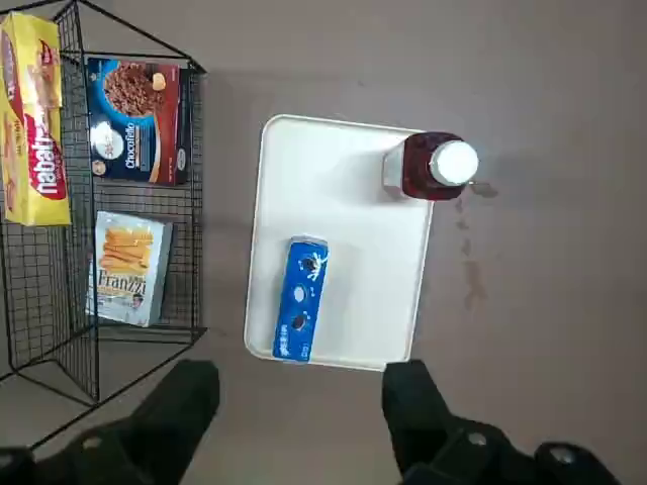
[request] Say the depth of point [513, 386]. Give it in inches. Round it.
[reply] Approximately 25 in.
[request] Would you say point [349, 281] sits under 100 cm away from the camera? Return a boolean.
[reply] true
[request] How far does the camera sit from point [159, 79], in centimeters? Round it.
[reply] 52 cm.
